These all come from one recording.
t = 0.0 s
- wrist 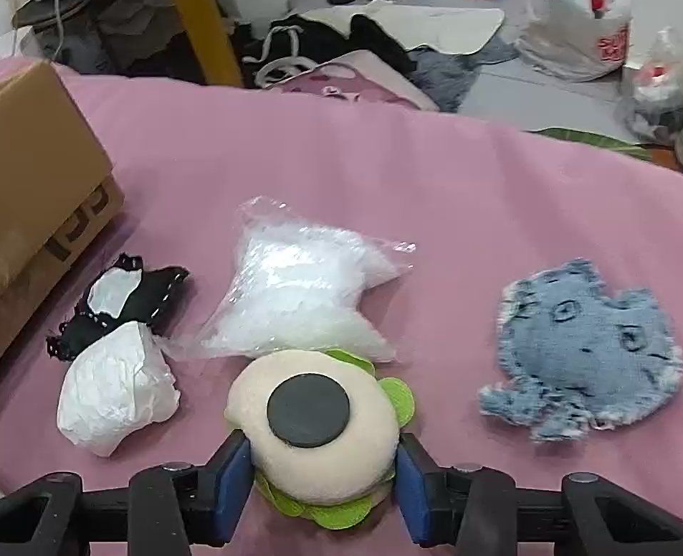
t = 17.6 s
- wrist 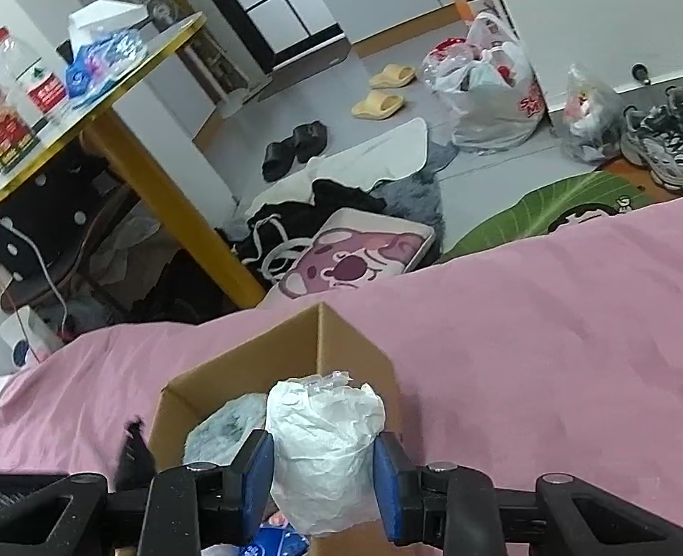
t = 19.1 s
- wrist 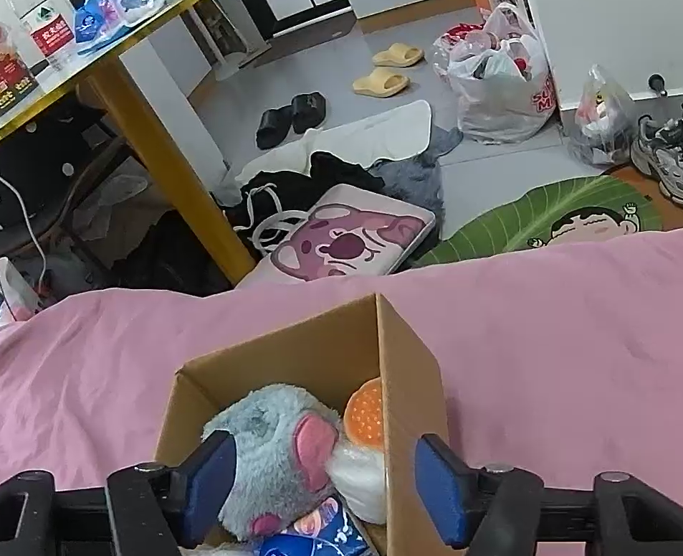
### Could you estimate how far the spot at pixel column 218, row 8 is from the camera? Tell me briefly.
Maybe 2729 millimeters.

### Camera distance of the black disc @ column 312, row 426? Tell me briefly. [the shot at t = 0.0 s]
About 128 millimeters from the camera.

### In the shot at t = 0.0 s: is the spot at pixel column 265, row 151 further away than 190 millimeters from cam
Yes.

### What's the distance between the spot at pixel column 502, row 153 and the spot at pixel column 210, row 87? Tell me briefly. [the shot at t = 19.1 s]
roughly 1917 millimeters

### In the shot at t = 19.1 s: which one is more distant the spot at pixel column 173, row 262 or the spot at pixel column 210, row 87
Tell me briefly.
The spot at pixel column 210, row 87, it's more distant.

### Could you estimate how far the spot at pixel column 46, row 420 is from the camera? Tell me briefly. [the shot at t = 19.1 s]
About 507 millimeters.

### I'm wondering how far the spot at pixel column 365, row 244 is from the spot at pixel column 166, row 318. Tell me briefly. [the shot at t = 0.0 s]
The distance is about 94 millimeters.

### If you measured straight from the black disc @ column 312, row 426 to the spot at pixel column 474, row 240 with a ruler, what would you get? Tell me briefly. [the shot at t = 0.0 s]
Straight line: 118 millimeters.

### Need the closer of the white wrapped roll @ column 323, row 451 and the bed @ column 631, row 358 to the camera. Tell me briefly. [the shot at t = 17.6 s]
The white wrapped roll is nearer.

